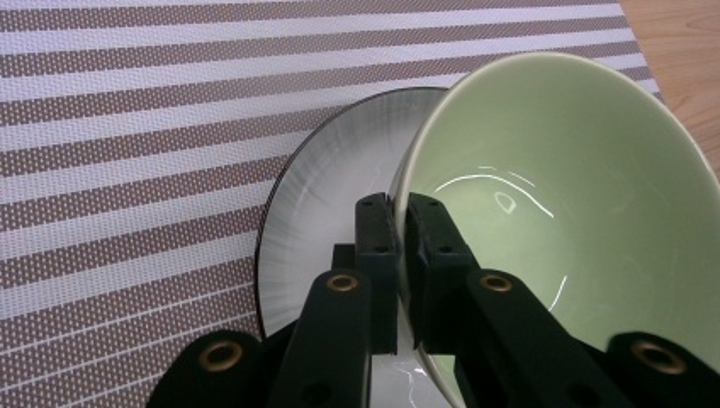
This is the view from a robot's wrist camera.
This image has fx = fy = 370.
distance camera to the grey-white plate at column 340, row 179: 0.183 m
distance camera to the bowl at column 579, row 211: 0.167 m
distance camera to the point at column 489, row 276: 0.073 m
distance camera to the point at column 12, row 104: 0.158 m
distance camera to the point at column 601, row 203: 0.159 m
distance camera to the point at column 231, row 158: 0.178 m
